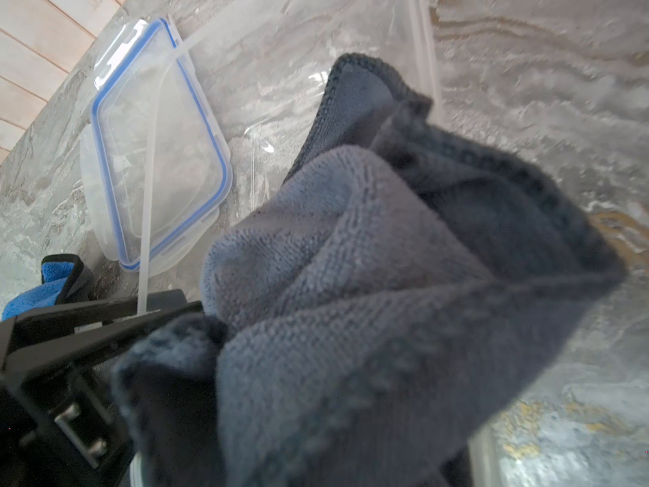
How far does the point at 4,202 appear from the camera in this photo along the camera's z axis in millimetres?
418

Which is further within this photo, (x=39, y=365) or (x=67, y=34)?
(x=67, y=34)

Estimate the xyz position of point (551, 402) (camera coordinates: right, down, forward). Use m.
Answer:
(0.105, 0.069, 0.143)

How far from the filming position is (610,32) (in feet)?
0.51

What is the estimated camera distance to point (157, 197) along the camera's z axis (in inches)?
10.39

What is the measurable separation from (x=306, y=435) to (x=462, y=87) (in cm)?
19.4

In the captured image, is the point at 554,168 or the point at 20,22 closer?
the point at 554,168

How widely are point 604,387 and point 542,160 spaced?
0.337 ft

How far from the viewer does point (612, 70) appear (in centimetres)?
15.3

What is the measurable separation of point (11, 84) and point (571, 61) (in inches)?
26.77

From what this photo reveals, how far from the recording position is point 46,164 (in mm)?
373

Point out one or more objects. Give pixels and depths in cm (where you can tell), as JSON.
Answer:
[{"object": "blue cloth", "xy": [35, 291], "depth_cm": 23.2}, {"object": "grey cloth", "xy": [381, 274]}, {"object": "blue-rimmed lid", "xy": [158, 160], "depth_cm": 27.1}]

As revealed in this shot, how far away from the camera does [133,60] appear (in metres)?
0.31

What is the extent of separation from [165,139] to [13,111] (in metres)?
0.40

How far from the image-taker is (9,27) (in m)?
0.33

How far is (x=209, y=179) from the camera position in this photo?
0.24 meters

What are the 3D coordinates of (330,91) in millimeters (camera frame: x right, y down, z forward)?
(1, -46, 88)

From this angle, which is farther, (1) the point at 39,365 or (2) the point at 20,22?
(2) the point at 20,22
